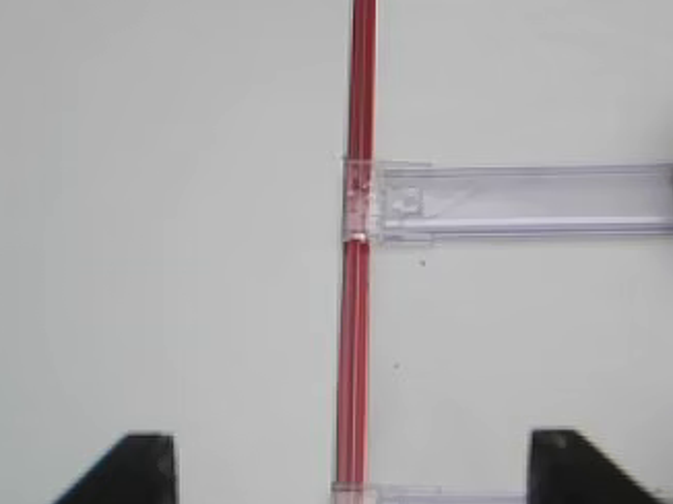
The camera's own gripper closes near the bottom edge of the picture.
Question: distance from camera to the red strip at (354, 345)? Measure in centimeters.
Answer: 37.4 centimetres

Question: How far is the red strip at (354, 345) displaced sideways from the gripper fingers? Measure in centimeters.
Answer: 0.5 centimetres right

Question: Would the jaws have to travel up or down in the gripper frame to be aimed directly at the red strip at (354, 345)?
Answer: down

